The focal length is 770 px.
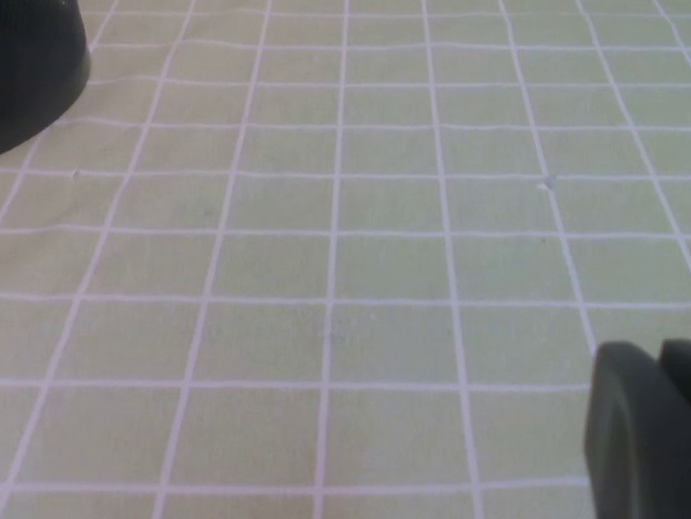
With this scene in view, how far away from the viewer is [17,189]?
0.418 metres

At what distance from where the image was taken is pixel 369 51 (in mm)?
531

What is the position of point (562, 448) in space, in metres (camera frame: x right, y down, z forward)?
(0.082, 0.072, 0.291)

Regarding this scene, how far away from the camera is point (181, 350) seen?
12.96 inches

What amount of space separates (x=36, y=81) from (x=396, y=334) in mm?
267

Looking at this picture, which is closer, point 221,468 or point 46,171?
point 221,468

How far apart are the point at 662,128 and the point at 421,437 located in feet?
0.901

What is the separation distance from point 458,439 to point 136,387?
0.130m

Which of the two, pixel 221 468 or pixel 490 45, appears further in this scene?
pixel 490 45

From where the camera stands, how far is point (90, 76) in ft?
1.658

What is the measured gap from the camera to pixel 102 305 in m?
0.350

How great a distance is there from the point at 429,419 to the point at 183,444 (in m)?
0.095

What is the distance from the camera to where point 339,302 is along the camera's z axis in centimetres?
35.1

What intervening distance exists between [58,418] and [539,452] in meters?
0.185

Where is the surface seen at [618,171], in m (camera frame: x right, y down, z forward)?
(0.152, -0.049, 0.427)

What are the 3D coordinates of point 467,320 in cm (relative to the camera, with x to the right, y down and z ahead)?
(5.4, 2.7, 34.1)

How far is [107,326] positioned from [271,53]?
0.852 feet

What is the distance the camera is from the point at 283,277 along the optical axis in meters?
0.363

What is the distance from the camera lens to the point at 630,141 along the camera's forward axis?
0.450 metres

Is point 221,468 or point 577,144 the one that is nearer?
point 221,468

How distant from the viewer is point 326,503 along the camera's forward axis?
274 millimetres
